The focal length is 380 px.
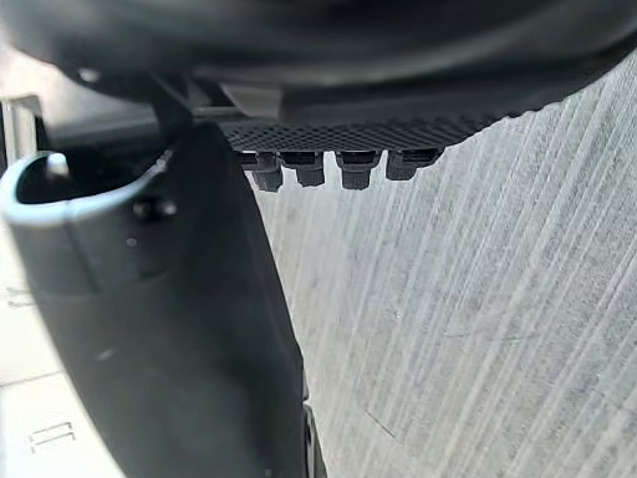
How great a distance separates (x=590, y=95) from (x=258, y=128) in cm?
64.8

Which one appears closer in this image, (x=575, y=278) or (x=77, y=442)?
(x=575, y=278)

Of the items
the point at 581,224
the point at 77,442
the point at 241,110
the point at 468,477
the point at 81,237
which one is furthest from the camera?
the point at 77,442

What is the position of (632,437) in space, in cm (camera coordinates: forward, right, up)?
(52.6, 46.3, -29.2)

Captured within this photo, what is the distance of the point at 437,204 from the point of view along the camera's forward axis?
0.749 metres

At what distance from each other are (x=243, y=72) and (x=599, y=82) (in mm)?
667

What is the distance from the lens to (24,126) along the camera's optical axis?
3.460 feet

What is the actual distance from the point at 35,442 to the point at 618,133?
189.8 cm

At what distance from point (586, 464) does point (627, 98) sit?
55.8cm

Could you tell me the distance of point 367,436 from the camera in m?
0.934

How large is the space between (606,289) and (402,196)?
401 millimetres

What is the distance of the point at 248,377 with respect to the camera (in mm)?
62

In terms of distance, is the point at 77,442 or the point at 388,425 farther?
the point at 77,442

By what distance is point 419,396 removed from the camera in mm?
808

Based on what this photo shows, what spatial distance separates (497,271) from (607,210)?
0.191 meters

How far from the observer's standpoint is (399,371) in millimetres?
847

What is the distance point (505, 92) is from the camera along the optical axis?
0.067 metres

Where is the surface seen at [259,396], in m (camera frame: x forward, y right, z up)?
(0.064, -0.010, -0.027)

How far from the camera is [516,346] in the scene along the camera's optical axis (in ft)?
2.123

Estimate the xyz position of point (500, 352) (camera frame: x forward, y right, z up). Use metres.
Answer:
(0.670, 0.332, -0.208)

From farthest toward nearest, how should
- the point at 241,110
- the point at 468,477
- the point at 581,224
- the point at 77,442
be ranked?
1. the point at 77,442
2. the point at 468,477
3. the point at 581,224
4. the point at 241,110

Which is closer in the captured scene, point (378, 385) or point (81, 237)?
point (81, 237)

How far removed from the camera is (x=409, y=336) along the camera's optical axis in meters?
0.819
